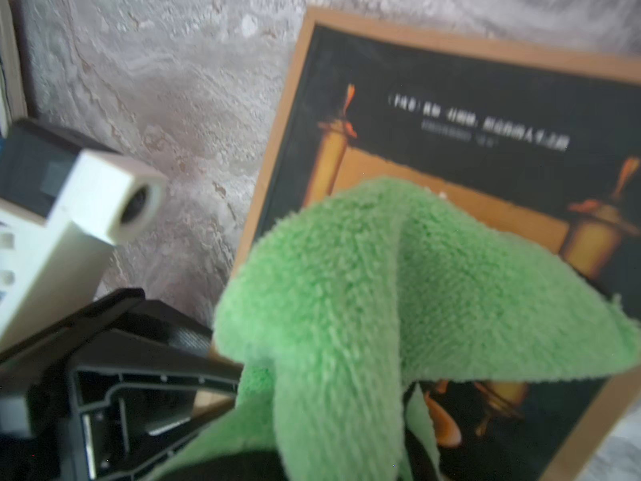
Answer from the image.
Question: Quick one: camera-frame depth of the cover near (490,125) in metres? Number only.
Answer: 0.097

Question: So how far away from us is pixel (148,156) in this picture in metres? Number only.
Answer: 0.191

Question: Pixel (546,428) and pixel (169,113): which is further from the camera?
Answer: pixel (169,113)

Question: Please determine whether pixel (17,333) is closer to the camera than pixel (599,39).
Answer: No.

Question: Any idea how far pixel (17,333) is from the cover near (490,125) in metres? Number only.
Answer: 0.206

